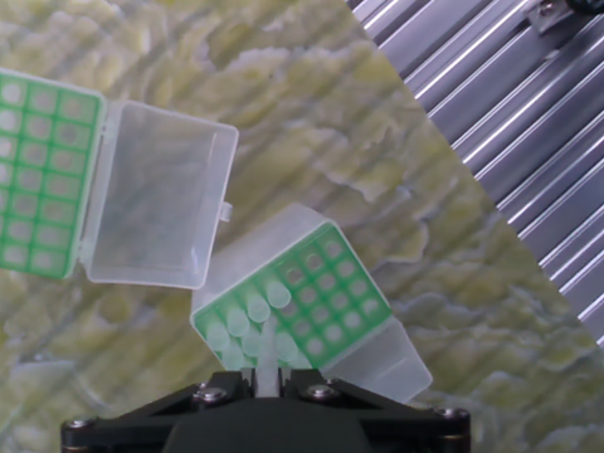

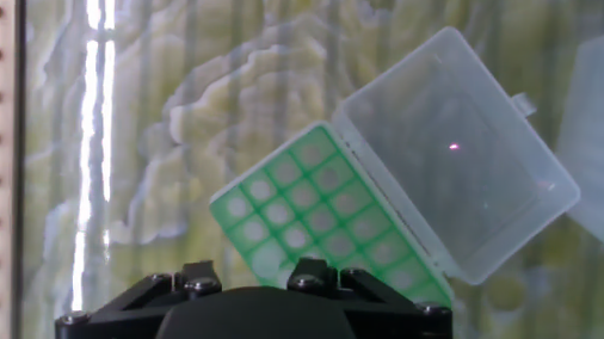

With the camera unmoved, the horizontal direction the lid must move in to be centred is left.
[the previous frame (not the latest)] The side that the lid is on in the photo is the left.
